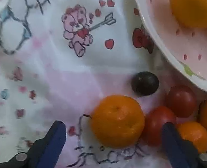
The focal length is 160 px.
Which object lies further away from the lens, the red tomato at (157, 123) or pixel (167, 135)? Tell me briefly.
My answer is the red tomato at (157, 123).
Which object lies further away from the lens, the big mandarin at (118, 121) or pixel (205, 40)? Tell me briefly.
My answer is pixel (205, 40).
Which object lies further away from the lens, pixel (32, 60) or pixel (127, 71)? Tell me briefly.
My answer is pixel (127, 71).
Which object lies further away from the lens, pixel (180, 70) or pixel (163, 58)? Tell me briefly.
My answer is pixel (163, 58).
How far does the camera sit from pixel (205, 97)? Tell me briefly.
About 6.1 inches.
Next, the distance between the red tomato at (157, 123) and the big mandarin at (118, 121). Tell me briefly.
Estimated: 1.5 inches.
